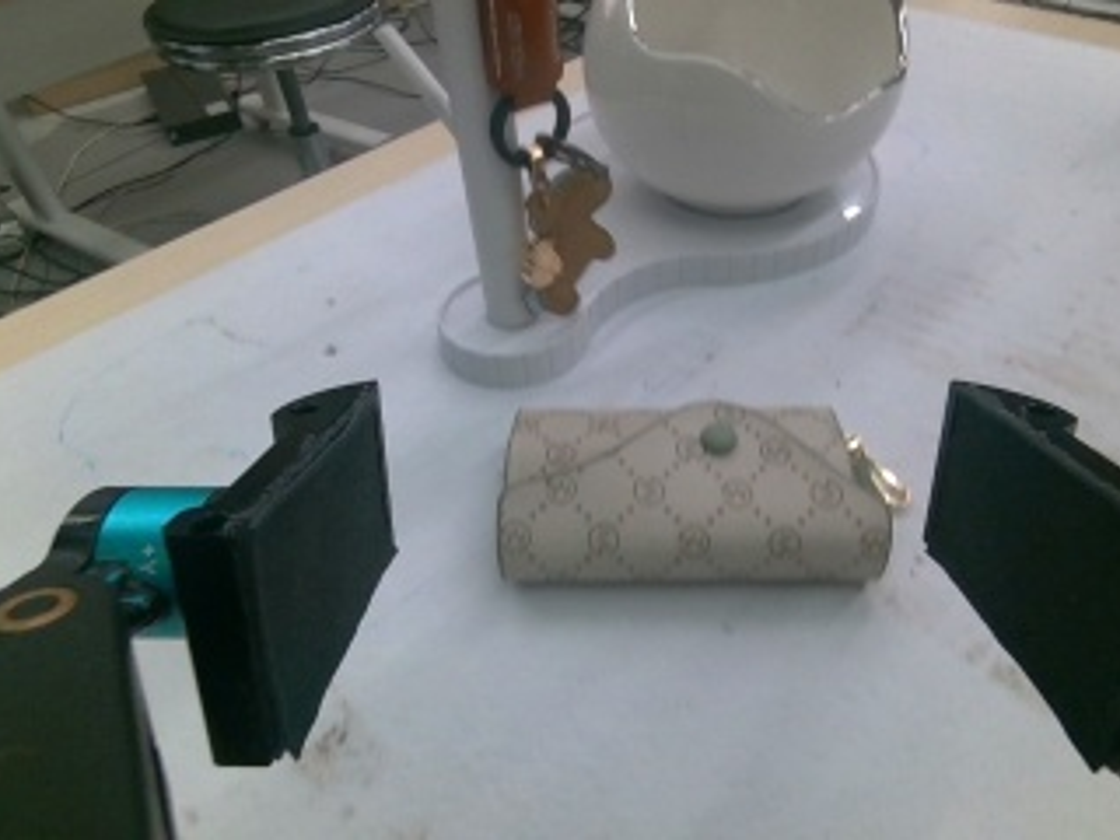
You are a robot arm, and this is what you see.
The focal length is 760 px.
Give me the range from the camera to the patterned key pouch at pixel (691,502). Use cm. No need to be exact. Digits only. 21
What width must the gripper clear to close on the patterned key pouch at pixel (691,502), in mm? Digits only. 52
